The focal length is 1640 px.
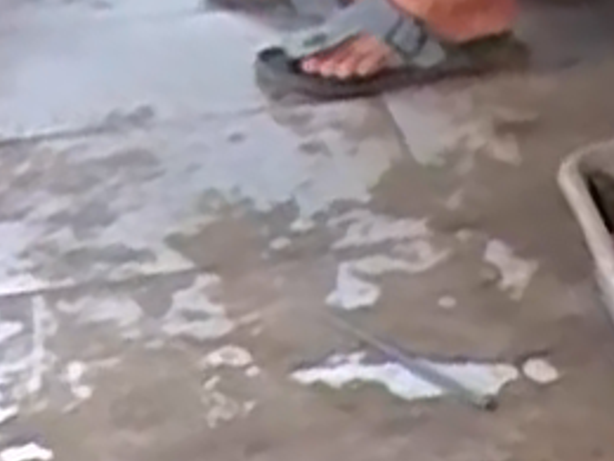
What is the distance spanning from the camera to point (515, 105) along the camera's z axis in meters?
1.413

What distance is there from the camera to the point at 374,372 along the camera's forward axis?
116.9cm

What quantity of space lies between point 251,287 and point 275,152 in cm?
18.5

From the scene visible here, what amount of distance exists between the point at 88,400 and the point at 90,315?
0.101 meters

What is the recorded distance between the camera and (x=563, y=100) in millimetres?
1397

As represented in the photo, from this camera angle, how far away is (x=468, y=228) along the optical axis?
4.322ft

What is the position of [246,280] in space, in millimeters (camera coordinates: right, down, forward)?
(-46, 38, 1264)

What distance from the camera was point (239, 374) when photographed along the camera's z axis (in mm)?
1165

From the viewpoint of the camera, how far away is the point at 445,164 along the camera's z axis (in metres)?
1.371

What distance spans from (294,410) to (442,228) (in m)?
0.254

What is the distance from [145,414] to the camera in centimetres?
113.7

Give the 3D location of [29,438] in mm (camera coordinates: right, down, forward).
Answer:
(-190, 142, 1127)

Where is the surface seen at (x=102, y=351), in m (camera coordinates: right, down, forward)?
(-0.150, 0.088, 1.204)

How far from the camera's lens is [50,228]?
133.8cm

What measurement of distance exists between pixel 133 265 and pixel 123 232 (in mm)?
56

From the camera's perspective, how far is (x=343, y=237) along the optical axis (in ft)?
4.251
